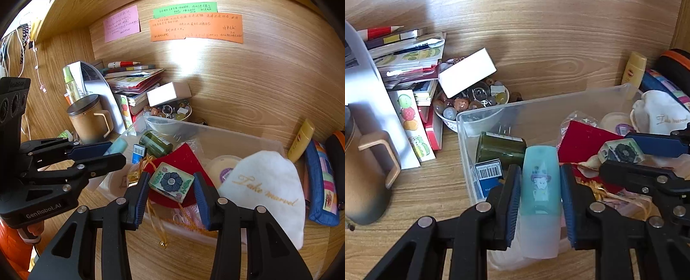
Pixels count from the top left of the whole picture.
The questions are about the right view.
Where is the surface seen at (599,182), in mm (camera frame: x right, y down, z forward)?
(61, 34, 138)

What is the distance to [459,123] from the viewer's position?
0.195m

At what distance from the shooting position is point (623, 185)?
0.379ft

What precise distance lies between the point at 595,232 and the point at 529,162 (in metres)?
0.063

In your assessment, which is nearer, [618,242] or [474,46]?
[618,242]

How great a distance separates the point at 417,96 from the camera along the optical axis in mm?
192

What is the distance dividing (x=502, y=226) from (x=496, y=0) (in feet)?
0.912

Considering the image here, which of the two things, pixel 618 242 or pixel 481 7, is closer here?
pixel 618 242

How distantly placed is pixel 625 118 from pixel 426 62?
23.2cm

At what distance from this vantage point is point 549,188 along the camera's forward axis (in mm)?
109

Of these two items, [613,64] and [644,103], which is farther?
[613,64]

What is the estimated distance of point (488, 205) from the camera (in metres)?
0.084

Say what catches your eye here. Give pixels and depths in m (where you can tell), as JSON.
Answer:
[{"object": "wooden desk", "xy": [541, 49], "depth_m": 0.296}, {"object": "brown lidded mug", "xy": [347, 170]}, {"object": "teal cartoon-printed tube", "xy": [540, 186], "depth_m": 0.110}, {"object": "clear plastic bin", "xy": [541, 109]}]

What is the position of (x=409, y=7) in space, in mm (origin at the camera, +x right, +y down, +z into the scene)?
(-162, -179, 198)

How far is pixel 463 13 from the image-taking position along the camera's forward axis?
22.9 cm

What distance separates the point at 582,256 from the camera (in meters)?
0.165

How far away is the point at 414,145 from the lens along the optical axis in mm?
226

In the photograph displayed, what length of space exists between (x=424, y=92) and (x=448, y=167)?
10.1 centimetres
